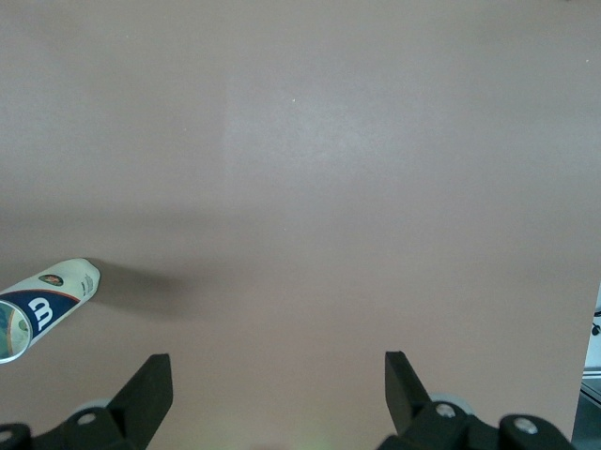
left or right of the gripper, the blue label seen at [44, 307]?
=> Left.
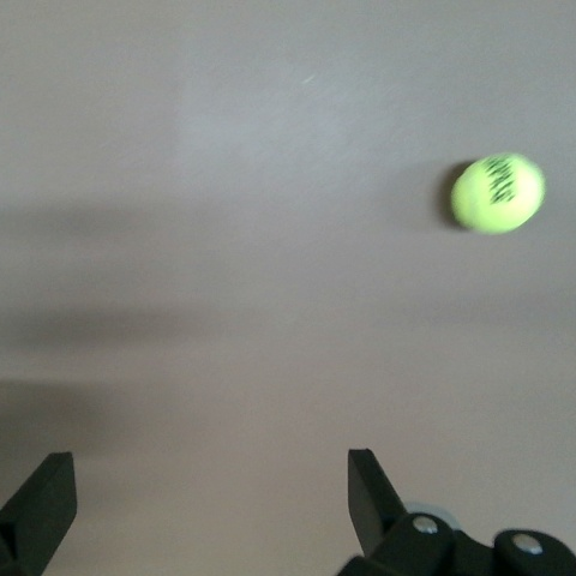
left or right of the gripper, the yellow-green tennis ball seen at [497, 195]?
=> Right.
